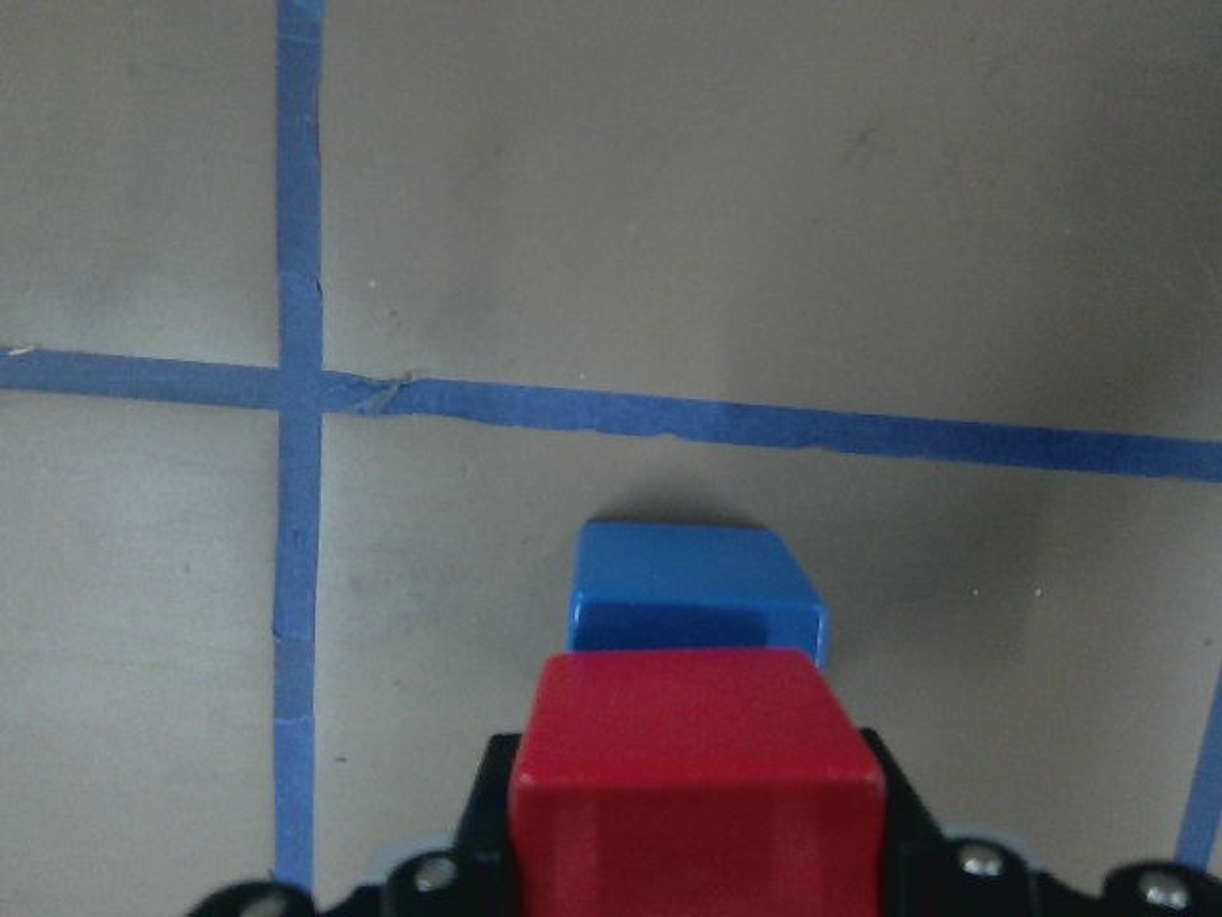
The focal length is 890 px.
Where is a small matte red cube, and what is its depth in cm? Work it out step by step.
Pixel: (690, 782)
Opposite edges: (512, 783), (883, 783)
Apparent size = 883 - 512 = 371 px
Actual size ~ 5.3 cm
Distance = focal length * actual size / apparent size = 890 * 5.3 / 371 = 12.7 cm
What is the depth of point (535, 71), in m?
0.193
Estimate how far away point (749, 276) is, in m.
0.203
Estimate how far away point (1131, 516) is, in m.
0.215
